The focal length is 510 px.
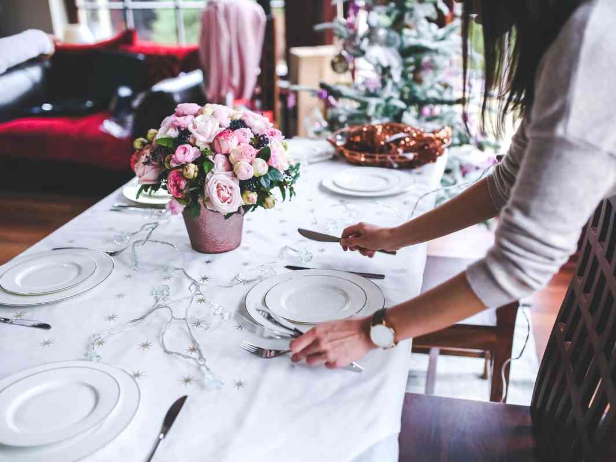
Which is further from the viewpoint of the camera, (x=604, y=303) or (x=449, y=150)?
(x=449, y=150)

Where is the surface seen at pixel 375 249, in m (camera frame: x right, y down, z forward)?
(0.13, 0.04, 1.00)

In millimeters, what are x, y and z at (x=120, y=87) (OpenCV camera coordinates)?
(-1357, -1042, 3730)

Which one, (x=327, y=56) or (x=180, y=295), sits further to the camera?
(x=327, y=56)

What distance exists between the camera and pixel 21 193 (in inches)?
146

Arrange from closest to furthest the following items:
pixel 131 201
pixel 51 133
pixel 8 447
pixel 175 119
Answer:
pixel 8 447
pixel 175 119
pixel 131 201
pixel 51 133

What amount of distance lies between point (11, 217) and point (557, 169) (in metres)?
3.53

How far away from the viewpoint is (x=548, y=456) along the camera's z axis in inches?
33.7

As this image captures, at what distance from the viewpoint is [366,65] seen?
3116mm

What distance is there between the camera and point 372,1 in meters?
2.48

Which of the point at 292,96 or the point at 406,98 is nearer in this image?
the point at 406,98

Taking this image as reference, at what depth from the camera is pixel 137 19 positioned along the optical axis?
16.4 ft

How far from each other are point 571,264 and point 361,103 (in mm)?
1430

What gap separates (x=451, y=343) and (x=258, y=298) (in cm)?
62

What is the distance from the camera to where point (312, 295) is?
87 cm

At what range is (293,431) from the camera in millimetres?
616

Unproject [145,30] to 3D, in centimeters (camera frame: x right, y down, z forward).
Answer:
(-159, -196, 502)

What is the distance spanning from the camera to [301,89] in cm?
282

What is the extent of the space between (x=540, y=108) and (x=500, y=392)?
1.07 meters

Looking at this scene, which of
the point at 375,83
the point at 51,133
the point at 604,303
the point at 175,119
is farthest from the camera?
the point at 51,133

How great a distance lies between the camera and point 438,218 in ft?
3.17

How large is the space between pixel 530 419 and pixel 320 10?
13.0 feet

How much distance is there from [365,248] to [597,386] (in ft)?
1.49
